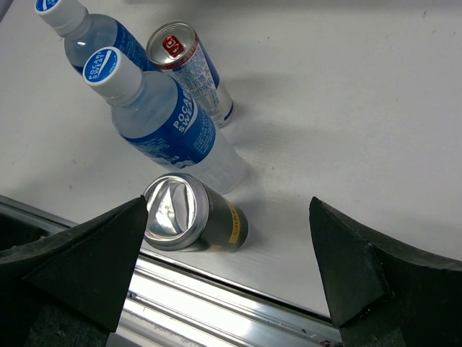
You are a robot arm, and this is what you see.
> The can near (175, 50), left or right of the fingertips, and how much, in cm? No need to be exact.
Probably 5 centimetres left.
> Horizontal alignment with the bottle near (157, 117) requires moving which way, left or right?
Going by the photo, left.
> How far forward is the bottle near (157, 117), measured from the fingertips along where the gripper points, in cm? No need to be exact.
Something like 8 centimetres.
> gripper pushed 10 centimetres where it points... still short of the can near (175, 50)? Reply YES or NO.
YES
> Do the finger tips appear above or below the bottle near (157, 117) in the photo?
The finger tips appear below the bottle near (157, 117) in the photo.
